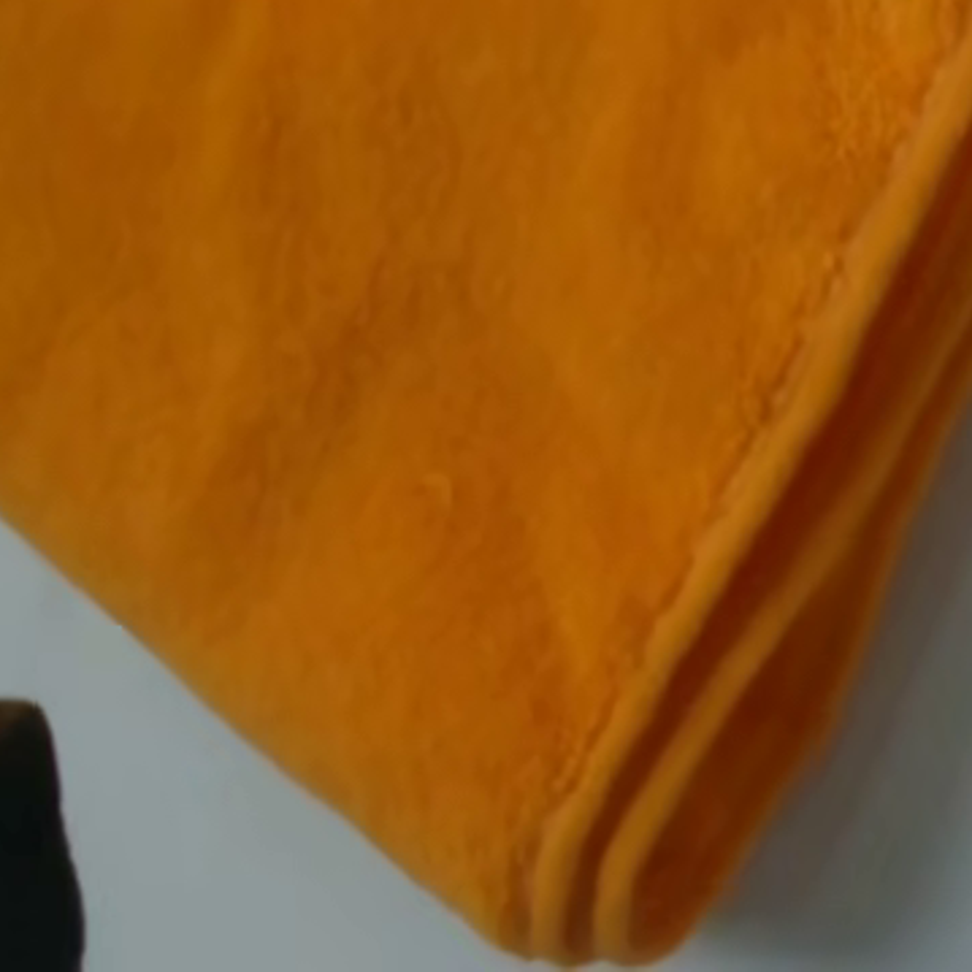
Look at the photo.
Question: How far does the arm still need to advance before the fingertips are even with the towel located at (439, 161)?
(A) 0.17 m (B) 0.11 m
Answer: B

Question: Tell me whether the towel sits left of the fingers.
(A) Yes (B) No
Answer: A

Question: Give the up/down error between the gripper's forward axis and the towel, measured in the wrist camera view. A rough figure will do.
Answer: up by 0.01 m

